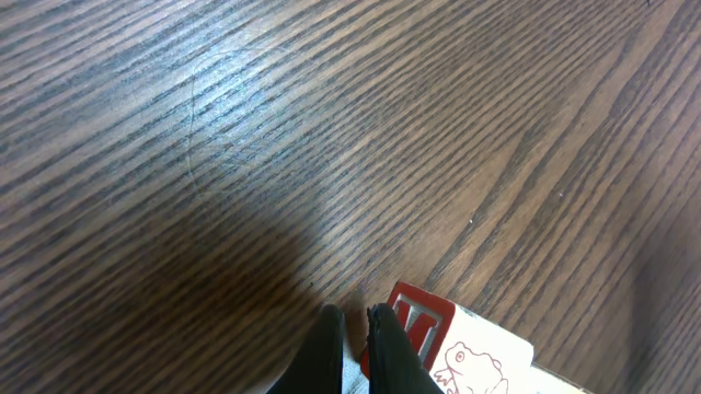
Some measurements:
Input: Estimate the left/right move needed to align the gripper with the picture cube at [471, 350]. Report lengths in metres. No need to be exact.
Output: 0.03 metres to the right.
